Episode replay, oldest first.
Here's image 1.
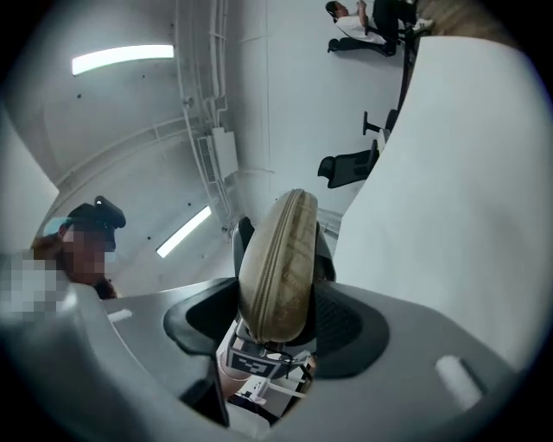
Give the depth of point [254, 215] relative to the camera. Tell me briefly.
374 cm, roughly.
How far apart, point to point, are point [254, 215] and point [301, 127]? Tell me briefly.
I'd say 258 cm.
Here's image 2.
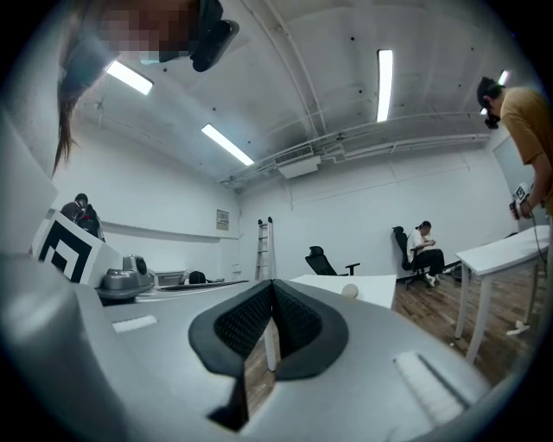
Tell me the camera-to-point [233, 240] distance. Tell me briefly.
It's 359 cm away.
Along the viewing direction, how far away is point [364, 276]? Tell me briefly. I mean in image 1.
About 27 cm from the camera.
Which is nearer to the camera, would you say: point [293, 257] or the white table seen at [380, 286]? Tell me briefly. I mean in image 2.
The white table seen at [380, 286].
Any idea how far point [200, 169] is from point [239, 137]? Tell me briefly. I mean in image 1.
I get 110 cm.
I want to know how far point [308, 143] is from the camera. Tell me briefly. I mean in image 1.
That's 196 cm.
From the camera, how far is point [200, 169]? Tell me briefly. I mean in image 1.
196 cm from the camera.
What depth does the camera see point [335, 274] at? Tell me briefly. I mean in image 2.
I'd say 183 cm.
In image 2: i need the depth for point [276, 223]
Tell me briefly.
That's 332 cm.
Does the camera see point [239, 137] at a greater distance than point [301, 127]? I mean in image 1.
Yes.
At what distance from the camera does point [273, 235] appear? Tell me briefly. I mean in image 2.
The camera is 329 cm from point [273, 235].
